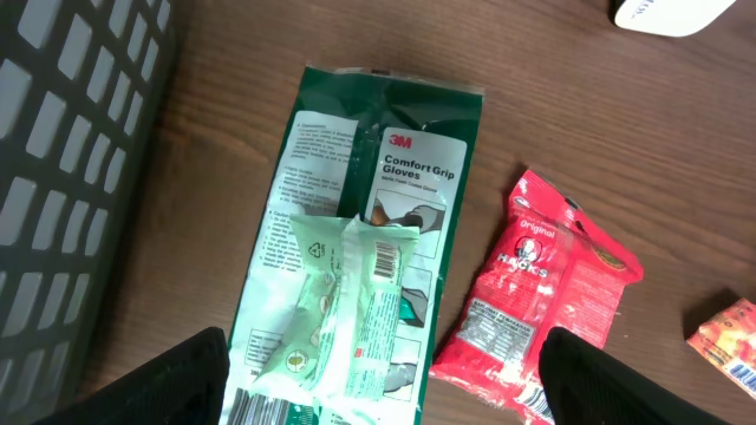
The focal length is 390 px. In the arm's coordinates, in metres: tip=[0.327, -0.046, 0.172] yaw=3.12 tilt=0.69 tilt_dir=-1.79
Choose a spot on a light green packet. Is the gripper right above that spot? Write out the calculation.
Light green packet: at (326, 366)
Where the gripper would land: (343, 320)
Gap right in the picture ≈ -0.008 m
Gap up in the picture ≈ -0.026 m
Picture right, in the arm's axes = (cos(yaw), sin(yaw)) = (cos(3.12), sin(3.12)) = (-1.000, 0.022)
Picture up, in the arm's axes = (-sin(yaw), cos(yaw)) = (-0.022, -1.000)
Move = gap right · picture right + gap up · picture up = -0.008 · (-1.000, 0.022) + (-0.026) · (-0.022, -1.000) = (0.009, 0.026) m
New position = tip + move = (0.327, -0.046) + (0.009, 0.026) = (0.336, -0.020) m
Distance to move = √(0.009² + 0.026²) = 0.028 m
Lined up (within 0.02 m)? 0.028 ≥ 0.02, so no
